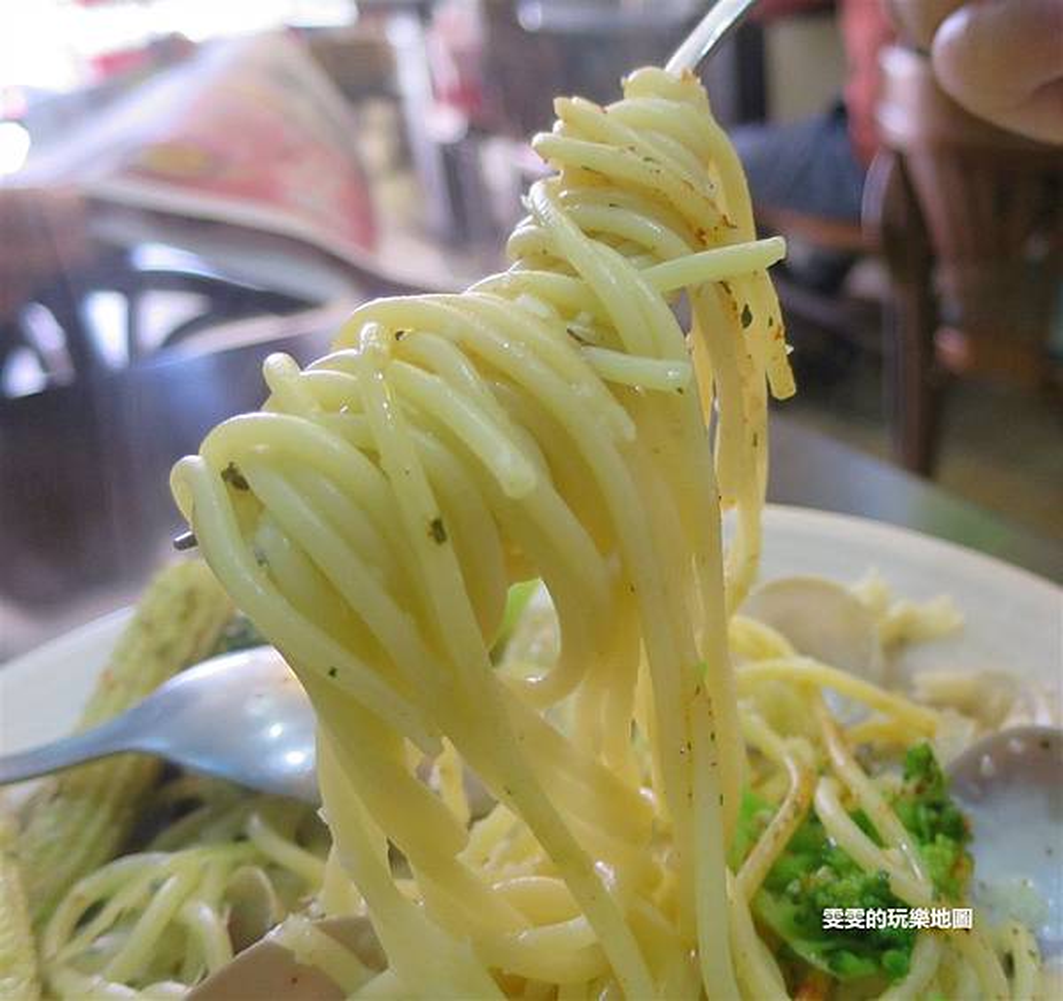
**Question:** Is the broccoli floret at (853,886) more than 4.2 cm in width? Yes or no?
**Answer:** no

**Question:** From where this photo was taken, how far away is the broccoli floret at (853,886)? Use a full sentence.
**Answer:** From where the picture was taken, the broccoli floret at (853,886) is about 22.7 cm away.

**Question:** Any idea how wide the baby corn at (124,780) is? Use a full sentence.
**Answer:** A gripper closing on the baby corn at (124,780) needs an opening of about 1.5 cm.

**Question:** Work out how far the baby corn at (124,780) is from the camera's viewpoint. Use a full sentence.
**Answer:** From the lens, the baby corn at (124,780) is about 28.0 cm away.

